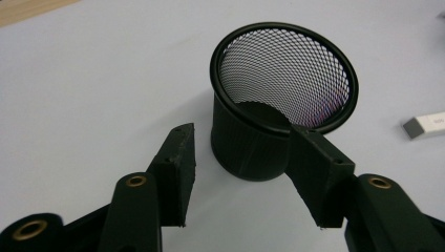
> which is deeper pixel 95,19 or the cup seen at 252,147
Pixel 95,19.
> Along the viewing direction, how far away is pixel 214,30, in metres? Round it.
0.30 m.
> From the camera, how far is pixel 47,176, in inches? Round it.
8 in.
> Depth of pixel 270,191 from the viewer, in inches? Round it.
8 in.
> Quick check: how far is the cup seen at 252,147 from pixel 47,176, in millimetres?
184 mm.
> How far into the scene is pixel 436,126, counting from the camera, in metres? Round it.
0.23 m.
